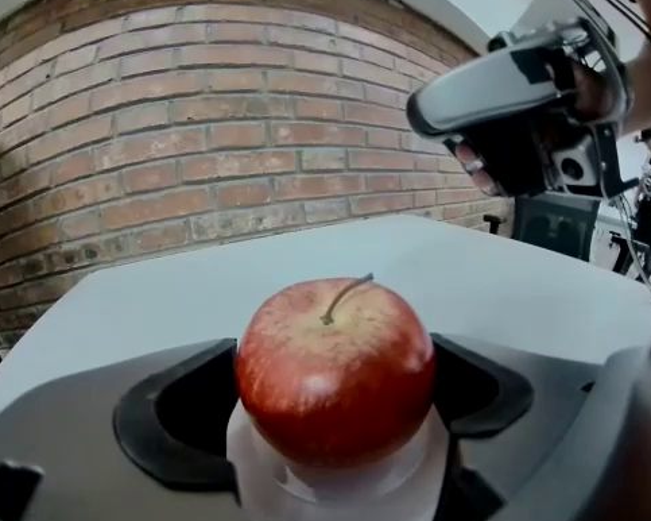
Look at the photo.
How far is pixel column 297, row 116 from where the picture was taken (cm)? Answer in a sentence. From the lens, pixel column 297, row 116 is about 37.2 centimeters away.
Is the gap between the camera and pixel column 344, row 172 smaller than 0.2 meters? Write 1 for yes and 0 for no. 0
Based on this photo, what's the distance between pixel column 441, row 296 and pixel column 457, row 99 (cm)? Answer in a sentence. Taking depth into account, pixel column 441, row 296 and pixel column 457, row 99 are 18.6 centimeters apart.
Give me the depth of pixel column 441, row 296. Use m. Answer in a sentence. Pixel column 441, row 296 sits 0.198 meters from the camera.
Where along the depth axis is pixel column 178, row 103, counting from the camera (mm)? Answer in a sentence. Pixel column 178, row 103 appears at a camera distance of 271 millimeters.
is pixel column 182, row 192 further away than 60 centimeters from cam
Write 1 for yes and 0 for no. 0
